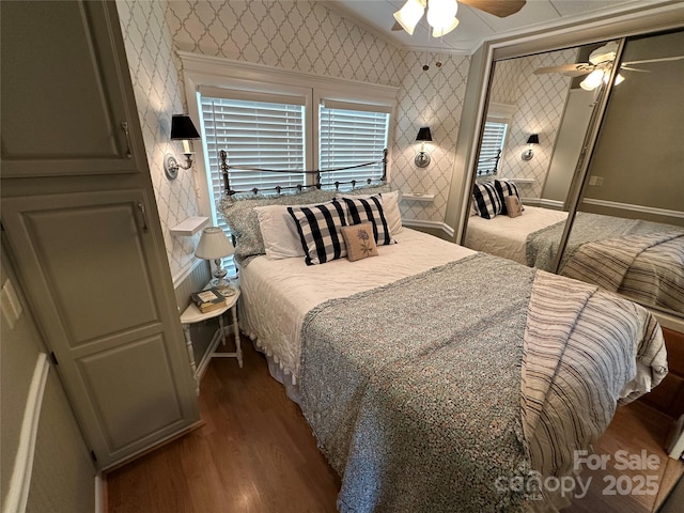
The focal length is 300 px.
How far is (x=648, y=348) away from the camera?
5.10 feet

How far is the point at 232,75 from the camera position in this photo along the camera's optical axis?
2.12 m

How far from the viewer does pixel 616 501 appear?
1.45m

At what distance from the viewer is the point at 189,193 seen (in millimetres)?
2102

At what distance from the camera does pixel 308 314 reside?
4.95 feet

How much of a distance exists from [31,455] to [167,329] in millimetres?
684

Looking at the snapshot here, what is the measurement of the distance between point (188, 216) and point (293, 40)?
159 cm

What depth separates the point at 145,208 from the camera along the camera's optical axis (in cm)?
126

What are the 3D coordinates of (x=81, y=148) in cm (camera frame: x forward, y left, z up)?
(107, 94, 39)

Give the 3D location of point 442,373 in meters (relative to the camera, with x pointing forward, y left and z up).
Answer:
(1.08, -0.37, -0.43)

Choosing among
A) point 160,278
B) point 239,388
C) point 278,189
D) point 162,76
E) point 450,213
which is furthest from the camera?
point 450,213

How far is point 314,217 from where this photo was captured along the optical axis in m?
2.18

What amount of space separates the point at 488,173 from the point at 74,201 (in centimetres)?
302

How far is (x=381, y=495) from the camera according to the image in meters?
1.09

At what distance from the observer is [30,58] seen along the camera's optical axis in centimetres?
93

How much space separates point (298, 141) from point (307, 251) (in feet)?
3.56

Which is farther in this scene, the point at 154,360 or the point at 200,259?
the point at 200,259

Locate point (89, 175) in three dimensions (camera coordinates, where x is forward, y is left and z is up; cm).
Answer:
(111, 95, 30)

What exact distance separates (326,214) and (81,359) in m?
1.58

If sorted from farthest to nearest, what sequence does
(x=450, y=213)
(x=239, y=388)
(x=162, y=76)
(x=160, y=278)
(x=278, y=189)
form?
(x=450, y=213)
(x=278, y=189)
(x=239, y=388)
(x=162, y=76)
(x=160, y=278)

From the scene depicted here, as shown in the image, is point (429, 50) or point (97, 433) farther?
point (429, 50)

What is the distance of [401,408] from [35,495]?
1.06 metres

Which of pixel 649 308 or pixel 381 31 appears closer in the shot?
pixel 649 308
